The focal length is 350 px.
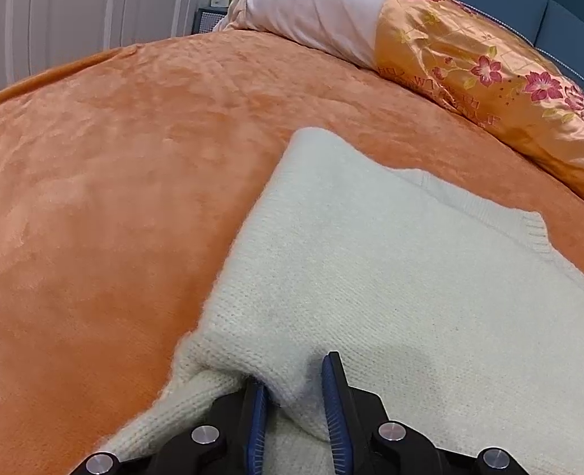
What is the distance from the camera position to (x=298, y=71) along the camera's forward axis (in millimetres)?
453

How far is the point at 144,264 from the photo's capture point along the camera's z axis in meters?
0.129

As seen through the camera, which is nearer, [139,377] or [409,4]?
[139,377]

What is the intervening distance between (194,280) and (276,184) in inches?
2.53

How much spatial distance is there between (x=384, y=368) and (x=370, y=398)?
0.097 ft

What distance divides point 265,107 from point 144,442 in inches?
11.05

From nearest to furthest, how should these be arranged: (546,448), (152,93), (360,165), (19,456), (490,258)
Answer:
1. (19,456)
2. (546,448)
3. (490,258)
4. (360,165)
5. (152,93)

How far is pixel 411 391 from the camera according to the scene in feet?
0.362

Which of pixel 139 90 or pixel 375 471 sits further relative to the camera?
pixel 139 90

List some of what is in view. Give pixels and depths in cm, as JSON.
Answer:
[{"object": "orange floral satin cover", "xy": [502, 74], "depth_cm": 50.4}, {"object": "orange blanket", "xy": [37, 220], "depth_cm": 13.0}, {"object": "cream knit sweater", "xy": [429, 287], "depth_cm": 14.5}]

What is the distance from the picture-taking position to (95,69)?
0.970 ft

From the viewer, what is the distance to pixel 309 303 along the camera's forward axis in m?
0.125

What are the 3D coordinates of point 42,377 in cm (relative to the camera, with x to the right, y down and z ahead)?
(-8.0, 4.2, 8.2)

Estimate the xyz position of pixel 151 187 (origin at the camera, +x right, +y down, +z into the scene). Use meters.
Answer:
(-0.072, -0.027, 0.168)

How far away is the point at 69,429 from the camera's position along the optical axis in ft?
0.243

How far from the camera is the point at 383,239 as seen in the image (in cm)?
15.9

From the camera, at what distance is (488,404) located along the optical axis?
11.0 cm

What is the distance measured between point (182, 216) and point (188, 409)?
96 millimetres
